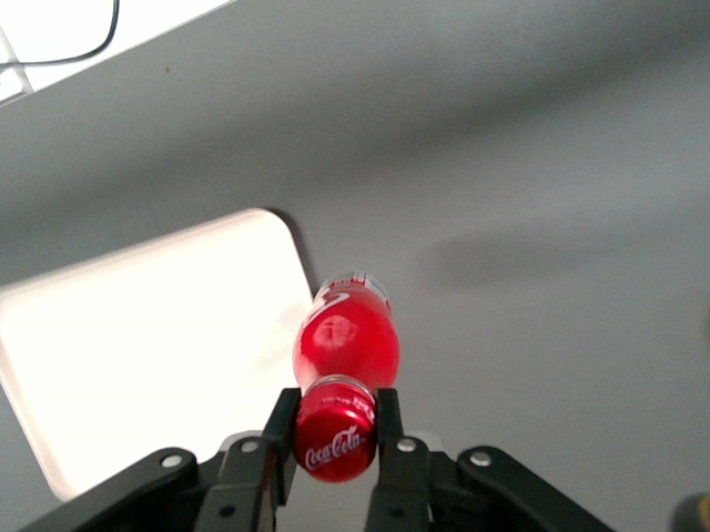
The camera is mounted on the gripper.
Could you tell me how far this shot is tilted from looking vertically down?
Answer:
11°
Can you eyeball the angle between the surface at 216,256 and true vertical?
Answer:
87°
